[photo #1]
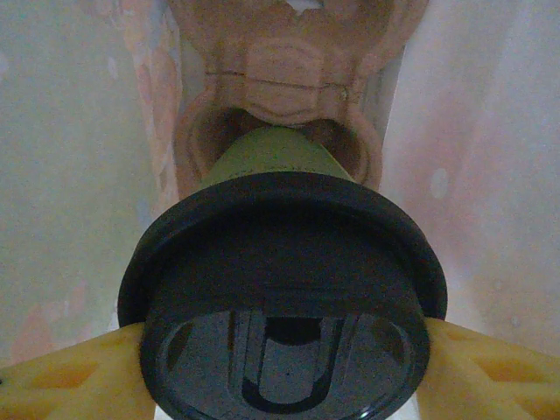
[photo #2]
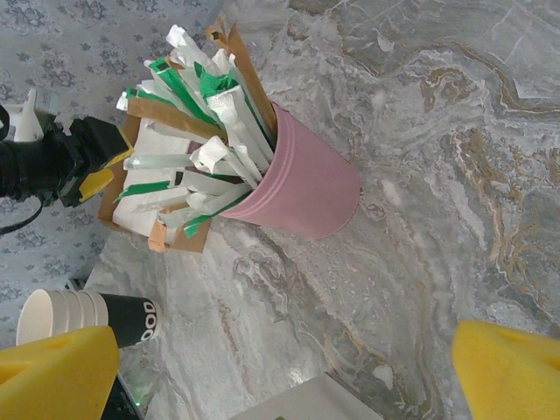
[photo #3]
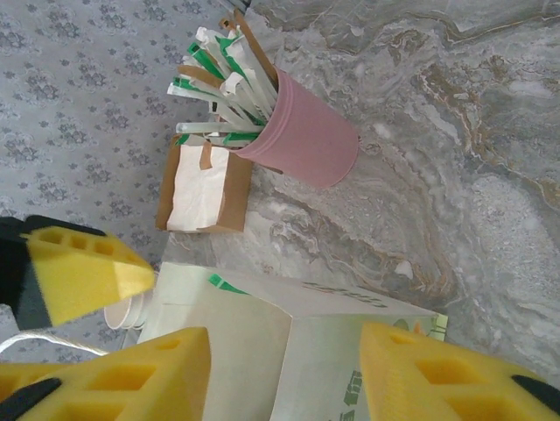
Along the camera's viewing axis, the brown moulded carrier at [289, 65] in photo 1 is 13.5 cm out.
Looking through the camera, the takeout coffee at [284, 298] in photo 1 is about 6.3 cm away.
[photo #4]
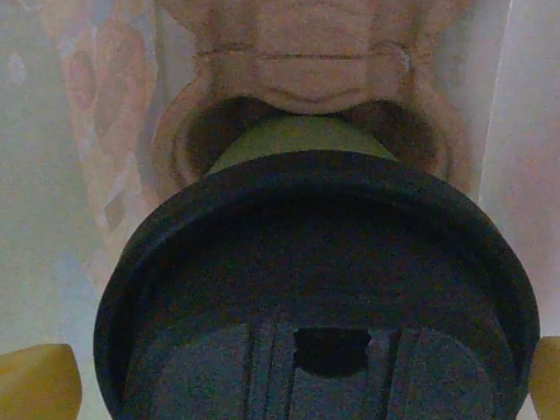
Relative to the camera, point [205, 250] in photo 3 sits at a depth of 65.0 cm.
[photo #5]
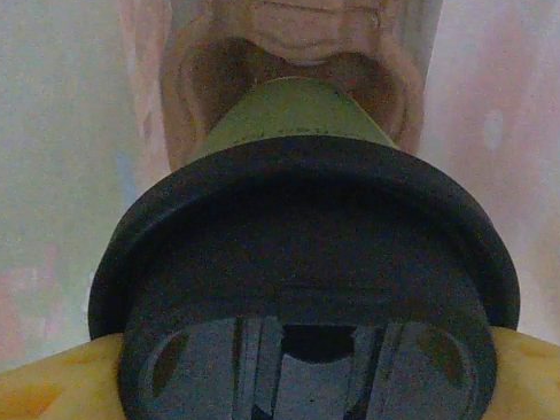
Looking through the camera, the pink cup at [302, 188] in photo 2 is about 28.8 cm away.
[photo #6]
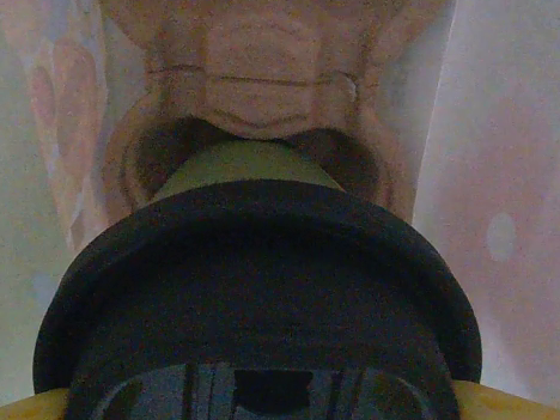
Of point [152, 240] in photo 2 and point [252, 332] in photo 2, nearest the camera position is point [152, 240] in photo 2.
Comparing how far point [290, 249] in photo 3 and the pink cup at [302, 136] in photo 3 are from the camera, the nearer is the pink cup at [302, 136] in photo 3.
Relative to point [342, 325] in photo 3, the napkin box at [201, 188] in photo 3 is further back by 47.4 cm.
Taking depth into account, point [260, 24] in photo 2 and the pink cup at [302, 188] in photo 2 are 36.3 cm apart.
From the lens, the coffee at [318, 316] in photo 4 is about 8.0 cm away.
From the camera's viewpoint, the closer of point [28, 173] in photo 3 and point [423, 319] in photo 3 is point [423, 319] in photo 3.
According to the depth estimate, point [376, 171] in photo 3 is 43.4 cm from the camera.
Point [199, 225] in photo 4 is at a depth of 9.6 cm.
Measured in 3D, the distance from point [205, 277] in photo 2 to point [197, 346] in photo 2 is 9.2 cm.
